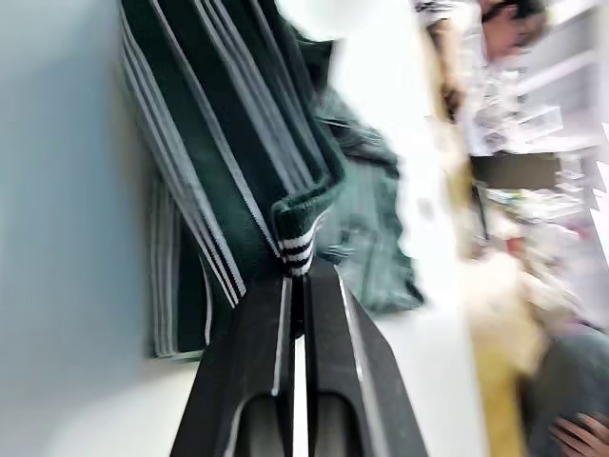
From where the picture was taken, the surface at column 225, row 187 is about 10.9 centimetres away.
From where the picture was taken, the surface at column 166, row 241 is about 15.1 centimetres away.
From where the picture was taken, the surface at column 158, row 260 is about 14.8 centimetres away.
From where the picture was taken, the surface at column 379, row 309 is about 28.9 centimetres away.
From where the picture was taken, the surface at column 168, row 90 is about 11.8 centimetres away.
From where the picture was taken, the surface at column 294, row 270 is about 8.8 centimetres away.
